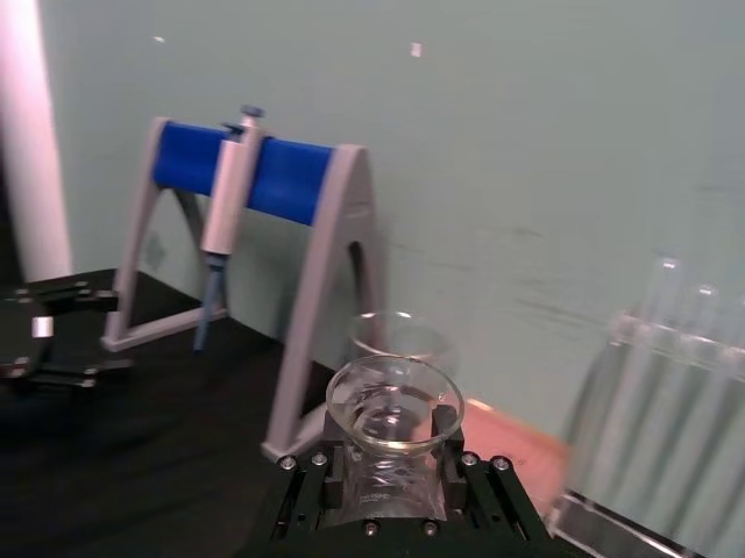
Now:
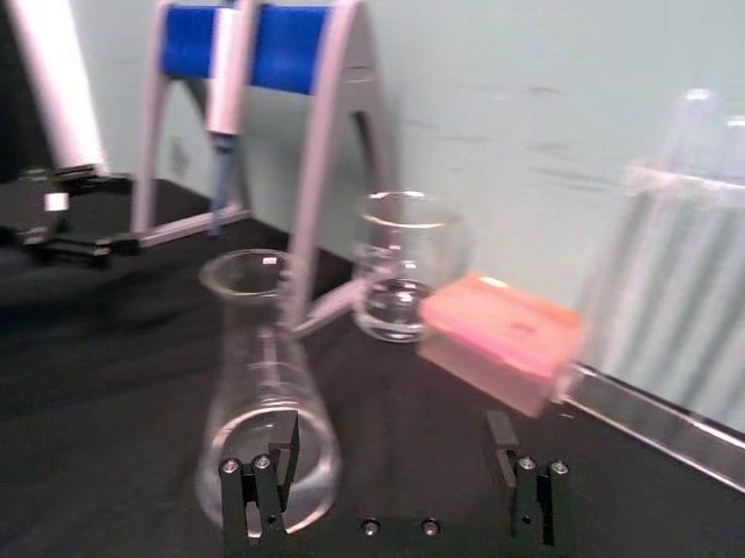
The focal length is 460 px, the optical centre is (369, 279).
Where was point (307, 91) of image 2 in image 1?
[309, 223]
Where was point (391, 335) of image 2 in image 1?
hidden
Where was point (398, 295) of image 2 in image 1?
[388, 420]
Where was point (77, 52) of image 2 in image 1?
[55, 139]
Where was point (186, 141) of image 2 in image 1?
[165, 236]
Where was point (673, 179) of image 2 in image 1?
[651, 330]
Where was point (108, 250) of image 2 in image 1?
[95, 381]
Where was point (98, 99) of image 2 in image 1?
[71, 184]
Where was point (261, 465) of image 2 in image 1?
on the gripper
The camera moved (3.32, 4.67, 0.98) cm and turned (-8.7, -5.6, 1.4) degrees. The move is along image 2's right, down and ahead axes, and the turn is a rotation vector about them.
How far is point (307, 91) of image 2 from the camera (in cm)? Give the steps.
In image 1: (309, 223)
Lens distortion: small
Corrected for the turn = (309, 223) rotated by (8.7, 5.6, -1.4) degrees = (351, 152)
Parallax in y = 152 - 91 = 61 px
Pixels from centre = 152 - 279 = -127 px
Depth = (focal length * move down - pixels from centre * move ahead) / parallax = (460 * 4.67 - (-127) * 0.98) / 61 = (2148.2 - (-124.46)) / 61 = 2272.66 / 61 = 37.3 cm
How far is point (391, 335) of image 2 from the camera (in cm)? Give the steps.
In image 1: hidden, so can't triangulate
Depth by eye ~ 41.7 cm
